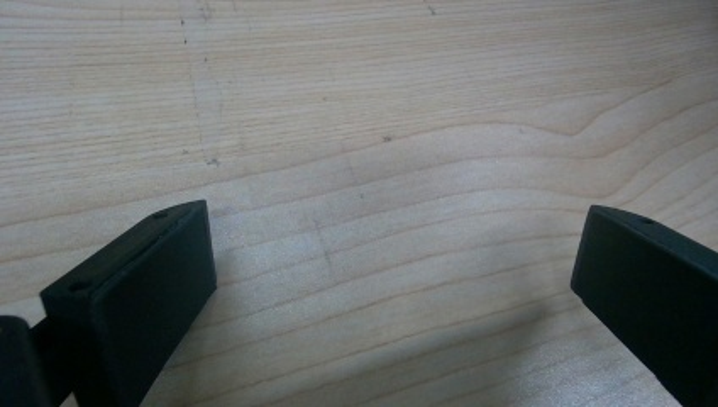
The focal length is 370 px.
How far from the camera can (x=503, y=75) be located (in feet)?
0.46

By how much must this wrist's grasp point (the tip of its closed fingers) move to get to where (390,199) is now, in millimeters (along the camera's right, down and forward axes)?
(0, -9, 0)

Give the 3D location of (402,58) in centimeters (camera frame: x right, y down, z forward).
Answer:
(1.6, -5.5, 14.0)

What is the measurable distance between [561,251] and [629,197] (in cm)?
3.5

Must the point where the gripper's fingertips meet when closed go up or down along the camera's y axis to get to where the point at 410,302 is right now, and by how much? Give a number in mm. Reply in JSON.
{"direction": "down", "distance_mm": 19}

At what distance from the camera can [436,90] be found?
134 millimetres

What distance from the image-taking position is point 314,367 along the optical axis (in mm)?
91

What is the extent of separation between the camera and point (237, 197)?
10.9cm

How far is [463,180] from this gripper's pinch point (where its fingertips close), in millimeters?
29

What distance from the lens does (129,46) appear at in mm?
130

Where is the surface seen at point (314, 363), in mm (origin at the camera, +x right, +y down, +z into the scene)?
(-11, 40, 91)

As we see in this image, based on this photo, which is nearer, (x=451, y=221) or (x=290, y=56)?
(x=451, y=221)

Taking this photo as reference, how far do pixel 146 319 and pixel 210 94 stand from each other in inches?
3.33

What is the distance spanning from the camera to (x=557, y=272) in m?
0.11

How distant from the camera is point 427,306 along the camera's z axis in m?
0.10

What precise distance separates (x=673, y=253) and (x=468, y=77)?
9.4 centimetres

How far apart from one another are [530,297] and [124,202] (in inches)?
4.69

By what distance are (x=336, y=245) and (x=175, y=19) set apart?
0.355 feet

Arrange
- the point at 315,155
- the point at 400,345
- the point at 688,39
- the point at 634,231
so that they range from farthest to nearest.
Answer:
the point at 688,39
the point at 315,155
the point at 400,345
the point at 634,231

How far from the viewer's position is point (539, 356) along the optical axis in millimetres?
97

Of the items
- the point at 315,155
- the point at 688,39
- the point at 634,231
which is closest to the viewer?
the point at 634,231

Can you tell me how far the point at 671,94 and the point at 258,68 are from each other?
16.0 cm

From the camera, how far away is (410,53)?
0.14 metres

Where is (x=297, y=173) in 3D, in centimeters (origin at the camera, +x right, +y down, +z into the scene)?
(-1.9, -0.9, 11.4)

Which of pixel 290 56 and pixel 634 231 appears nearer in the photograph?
pixel 634 231

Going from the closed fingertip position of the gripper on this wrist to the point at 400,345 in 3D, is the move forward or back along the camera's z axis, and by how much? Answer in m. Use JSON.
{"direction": "back", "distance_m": 0.019}

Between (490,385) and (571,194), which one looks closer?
(490,385)
